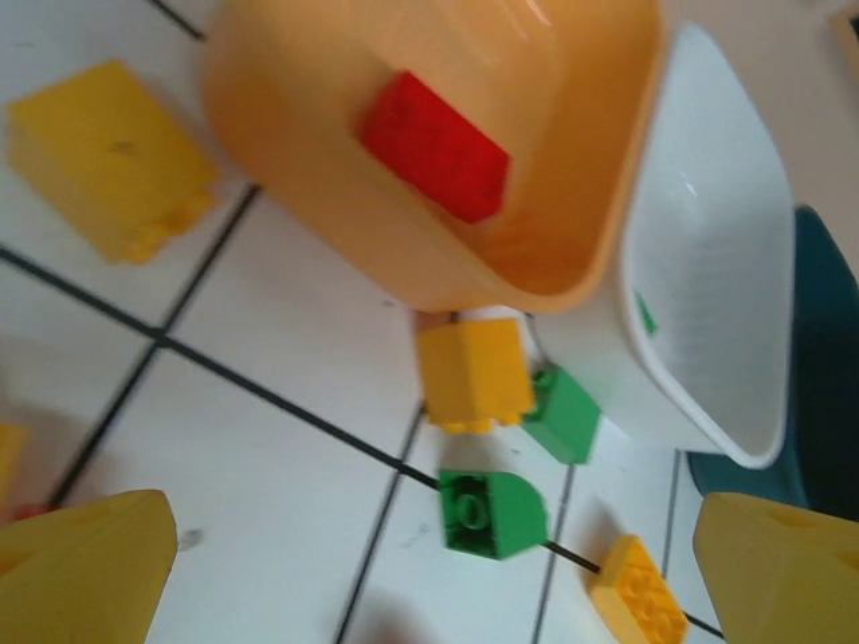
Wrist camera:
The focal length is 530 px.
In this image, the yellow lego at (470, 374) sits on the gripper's right.
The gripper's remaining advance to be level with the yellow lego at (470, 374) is 0.101 m.
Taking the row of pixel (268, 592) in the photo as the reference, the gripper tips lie above it.
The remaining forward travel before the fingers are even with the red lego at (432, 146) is 0.155 m.
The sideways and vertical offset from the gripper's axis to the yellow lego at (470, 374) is 0.014 m right and 0.033 m down.
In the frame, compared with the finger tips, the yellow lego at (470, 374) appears higher.
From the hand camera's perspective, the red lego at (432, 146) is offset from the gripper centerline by 0.042 m up.
